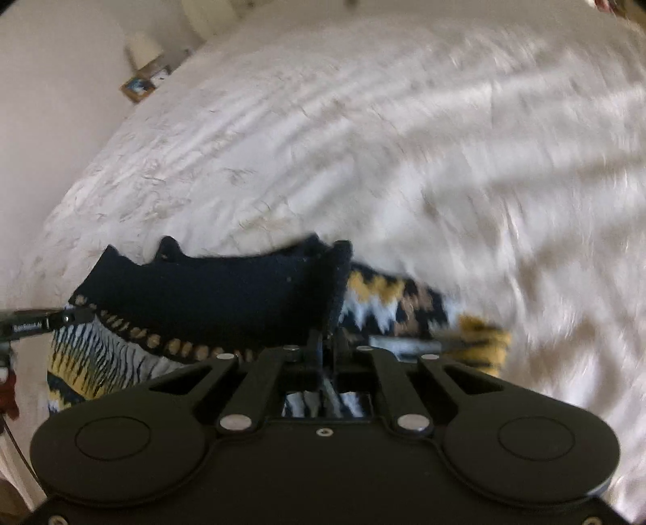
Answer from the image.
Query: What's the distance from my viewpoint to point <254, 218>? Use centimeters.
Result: 27.6 centimeters
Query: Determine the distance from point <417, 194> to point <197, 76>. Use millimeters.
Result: 906 millimeters
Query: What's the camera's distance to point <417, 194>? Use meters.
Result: 0.220 meters
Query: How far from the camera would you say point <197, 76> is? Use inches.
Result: 29.8 inches
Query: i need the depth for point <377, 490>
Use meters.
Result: 0.039 meters
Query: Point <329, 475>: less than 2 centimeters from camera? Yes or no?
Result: no
